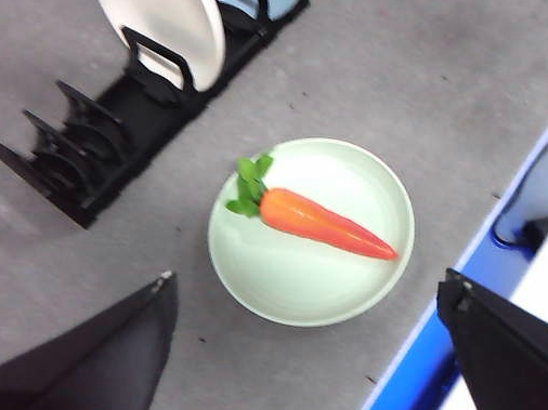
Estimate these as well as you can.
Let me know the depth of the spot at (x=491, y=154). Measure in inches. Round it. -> I'd estimate 20 inches.
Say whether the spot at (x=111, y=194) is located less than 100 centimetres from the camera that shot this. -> yep
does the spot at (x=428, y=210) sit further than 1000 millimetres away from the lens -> nope
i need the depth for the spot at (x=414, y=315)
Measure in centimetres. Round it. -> 45 centimetres or so.
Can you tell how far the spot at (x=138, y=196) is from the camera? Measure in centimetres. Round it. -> Depth: 56 centimetres.
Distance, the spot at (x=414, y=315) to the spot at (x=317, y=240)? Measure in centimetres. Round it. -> roughly 11 centimetres
